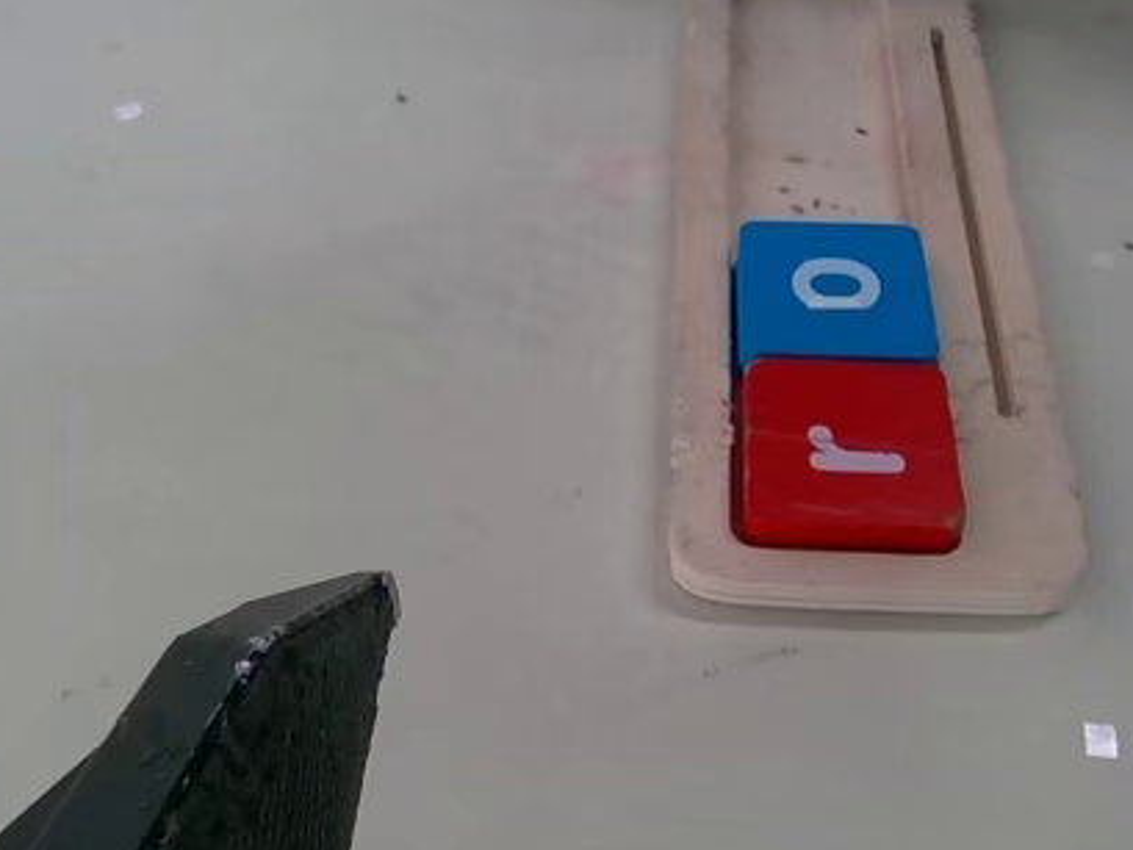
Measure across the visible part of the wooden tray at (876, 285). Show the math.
Real size ≈ 6.0 cm
Opposite edges: (674, 285), (1031, 285)
Size in pixels = 1031 − 674 = 357 px
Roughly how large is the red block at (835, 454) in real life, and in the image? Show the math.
Real size ≈ 3.1 cm
Opposite edges: (740, 451), (956, 459)
Size in pixels = √((956 − 740)² + (459 − 451)²) = 216 px
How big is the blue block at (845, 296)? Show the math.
Real size ≈ 3.1 cm
Opposite edges: (735, 296), (932, 296)
Size in pixels = 932 − 735 = 197 px
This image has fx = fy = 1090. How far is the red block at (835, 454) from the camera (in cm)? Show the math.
Depth = focal length × real size / size in pixels = 1090 × 3.1 / 216 = 15.6 cm
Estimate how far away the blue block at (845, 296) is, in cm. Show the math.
Depth = focal length × real size / size in pixels = 1090 × 3.1 / 197 = 17.2 cm
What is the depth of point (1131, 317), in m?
0.185
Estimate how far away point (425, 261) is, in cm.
18.5
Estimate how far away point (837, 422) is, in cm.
15.8
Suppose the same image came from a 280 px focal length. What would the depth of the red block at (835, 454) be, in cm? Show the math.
Depth = focal length × real size / size in pixels = 280 × 3.1 / 216 = 4.0 cm
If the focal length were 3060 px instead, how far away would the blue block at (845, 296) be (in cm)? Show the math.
Depth = focal length × real size / size in pixels = 3060 × 3.1 / 197 = 48.2 cm
